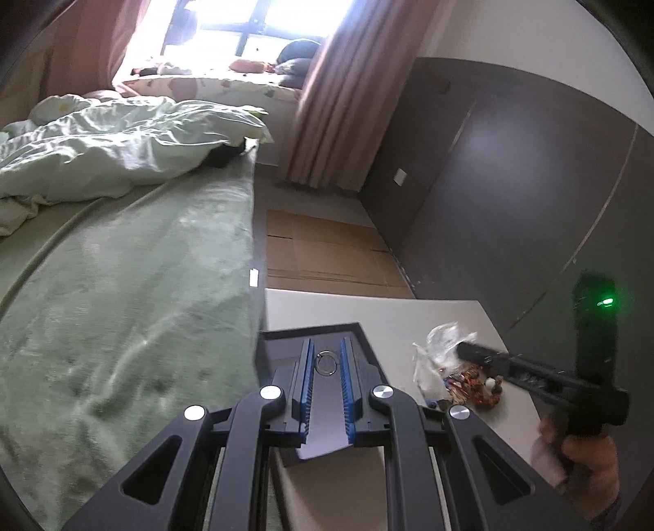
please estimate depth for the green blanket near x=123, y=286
The range from the camera to the green blanket near x=123, y=286 is 9.6 inches.
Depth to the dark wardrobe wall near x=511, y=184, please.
Measured from the camera, the dark wardrobe wall near x=511, y=184 is 26.8 inches away.
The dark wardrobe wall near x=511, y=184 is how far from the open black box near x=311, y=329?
The actual distance between the open black box near x=311, y=329 and the dark wardrobe wall near x=511, y=184 is close to 35.7 inches.
